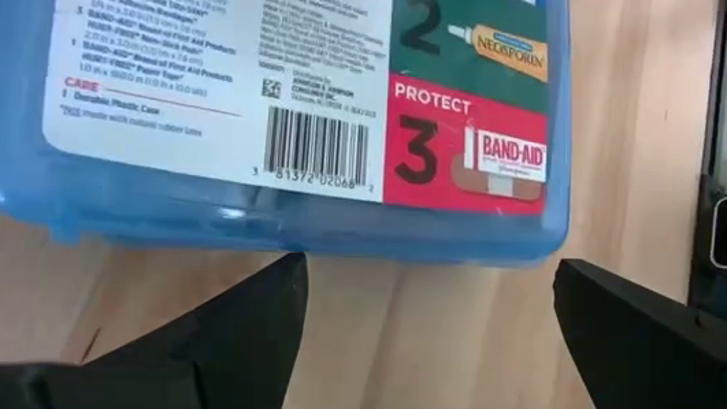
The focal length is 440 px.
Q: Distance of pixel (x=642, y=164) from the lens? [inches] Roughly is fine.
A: It's about 9 inches away.
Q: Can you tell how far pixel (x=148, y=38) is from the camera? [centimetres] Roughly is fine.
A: Pixel (x=148, y=38) sits about 9 centimetres away.
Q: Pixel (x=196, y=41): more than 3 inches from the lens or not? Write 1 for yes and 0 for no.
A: 1
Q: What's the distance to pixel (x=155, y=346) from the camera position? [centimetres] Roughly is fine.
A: Close to 6 centimetres.
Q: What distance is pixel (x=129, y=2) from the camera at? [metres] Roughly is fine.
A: That's 0.09 metres.
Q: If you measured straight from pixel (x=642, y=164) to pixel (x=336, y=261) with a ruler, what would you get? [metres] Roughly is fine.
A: It's about 0.19 metres.
